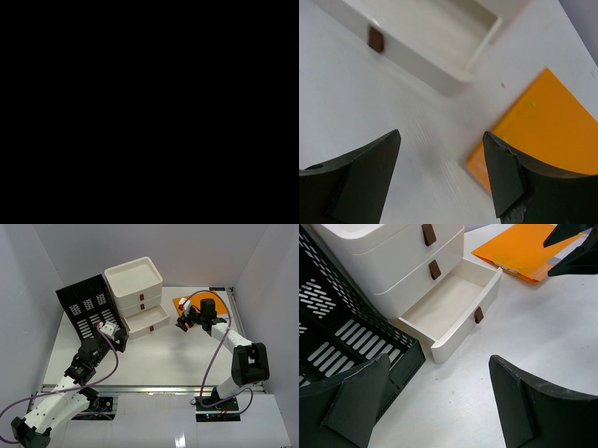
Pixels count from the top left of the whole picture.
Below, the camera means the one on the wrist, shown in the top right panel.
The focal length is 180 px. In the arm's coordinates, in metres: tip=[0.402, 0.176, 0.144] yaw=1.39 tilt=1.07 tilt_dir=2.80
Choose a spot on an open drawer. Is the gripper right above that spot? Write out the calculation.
Open drawer: at (425, 28)
Where the gripper would land: (420, 139)
Gap right in the image ≈ 0.002 m
Gap up in the image ≈ 0.173 m
Image right, in the arm's axes = (cos(yaw), sin(yaw)) = (cos(1.39), sin(1.39)) = (0.180, 0.984)
Image up, in the arm's axes = (-sin(yaw), cos(yaw)) = (-0.984, 0.180)
Move = gap right × image right + gap up × image up = 0.002 × (0.180, 0.984) + 0.173 × (-0.984, 0.180) = (-0.170, 0.033) m
Goal = tip + move = (0.402, 0.176) + (-0.170, 0.033) = (0.232, 0.209) m
Length of the move = √((-0.170)² + 0.033²) = 0.173 m
Lined up (within 0.02 m)? 0.173 ≥ 0.02, so no
